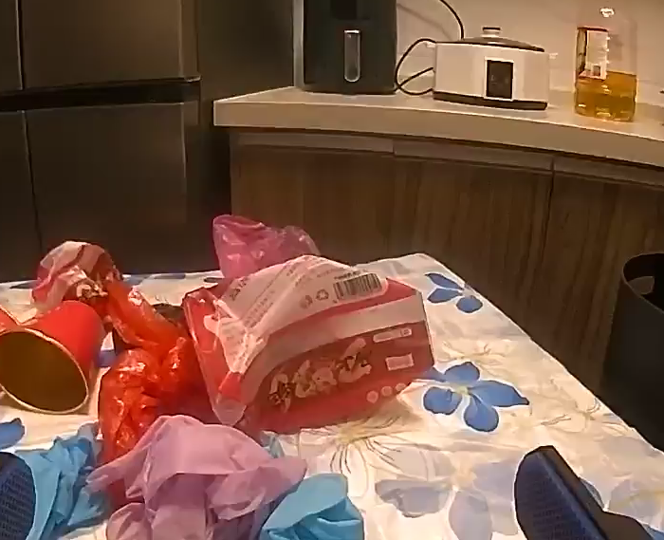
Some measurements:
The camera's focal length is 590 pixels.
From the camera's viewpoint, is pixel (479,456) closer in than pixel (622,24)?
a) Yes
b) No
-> a
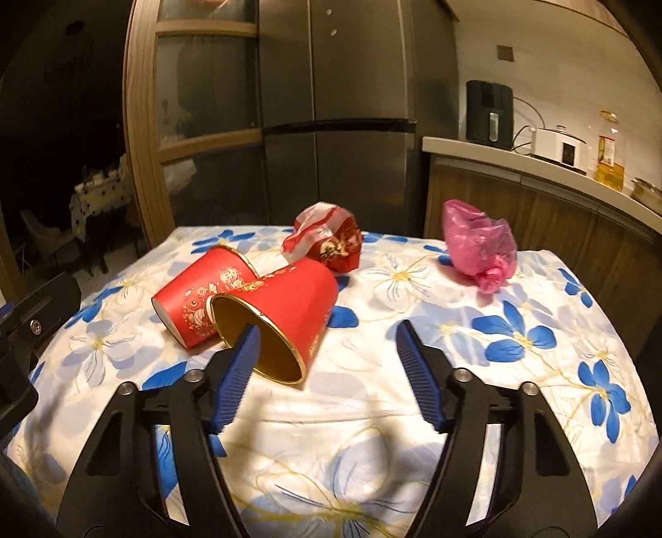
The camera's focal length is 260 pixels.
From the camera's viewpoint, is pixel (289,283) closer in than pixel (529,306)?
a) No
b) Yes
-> b
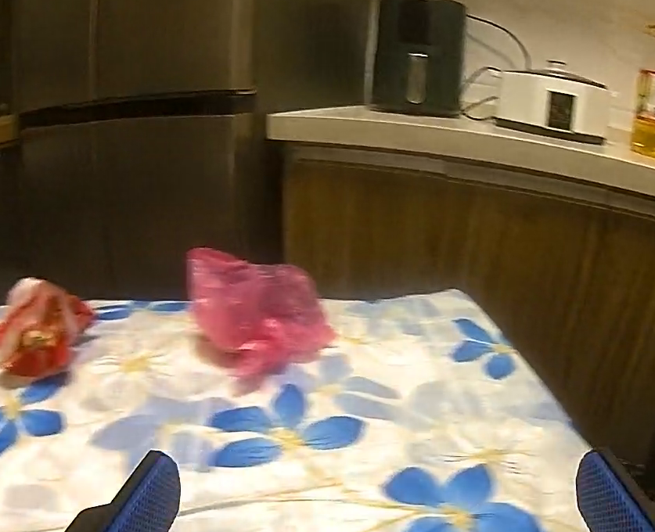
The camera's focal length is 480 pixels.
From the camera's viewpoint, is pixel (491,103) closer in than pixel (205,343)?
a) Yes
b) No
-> b
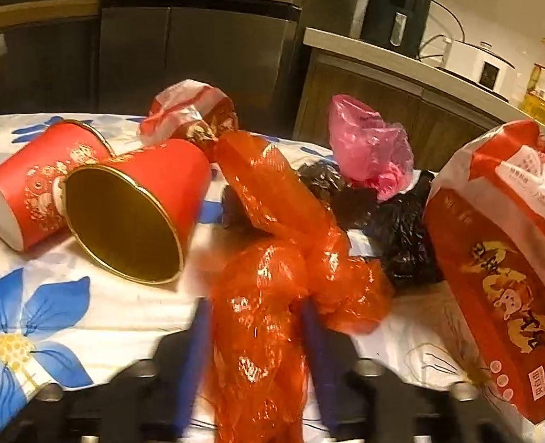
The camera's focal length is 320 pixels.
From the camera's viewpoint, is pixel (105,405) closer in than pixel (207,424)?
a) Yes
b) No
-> a
